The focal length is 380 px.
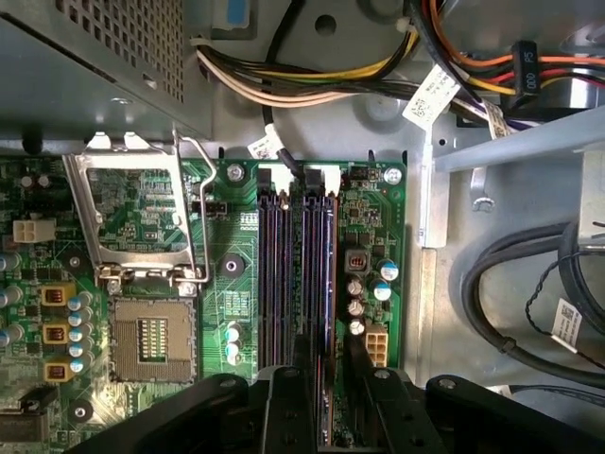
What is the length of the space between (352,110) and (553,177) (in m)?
0.11

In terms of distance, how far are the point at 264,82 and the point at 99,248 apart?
105mm

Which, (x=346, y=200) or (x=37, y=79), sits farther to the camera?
(x=346, y=200)

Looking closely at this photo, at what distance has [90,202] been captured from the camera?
158mm

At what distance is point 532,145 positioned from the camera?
0.10 m

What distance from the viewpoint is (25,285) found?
17.7cm

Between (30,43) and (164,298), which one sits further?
(164,298)

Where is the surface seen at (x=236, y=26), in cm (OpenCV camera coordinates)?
(-3.1, -9.7, 17.5)

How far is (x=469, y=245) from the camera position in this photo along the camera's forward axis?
0.19m

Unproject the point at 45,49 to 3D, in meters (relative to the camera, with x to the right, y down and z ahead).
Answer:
(-0.047, -0.033, 0.068)

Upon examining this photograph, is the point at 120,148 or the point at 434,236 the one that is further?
the point at 434,236

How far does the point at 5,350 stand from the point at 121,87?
162mm

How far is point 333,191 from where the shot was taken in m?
0.16

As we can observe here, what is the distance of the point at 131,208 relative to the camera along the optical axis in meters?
0.17

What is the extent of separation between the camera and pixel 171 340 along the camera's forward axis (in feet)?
0.58

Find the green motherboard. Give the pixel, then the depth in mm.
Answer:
(369,203), 173 mm

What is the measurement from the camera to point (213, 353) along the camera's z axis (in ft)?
0.59

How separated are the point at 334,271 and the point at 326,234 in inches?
0.69
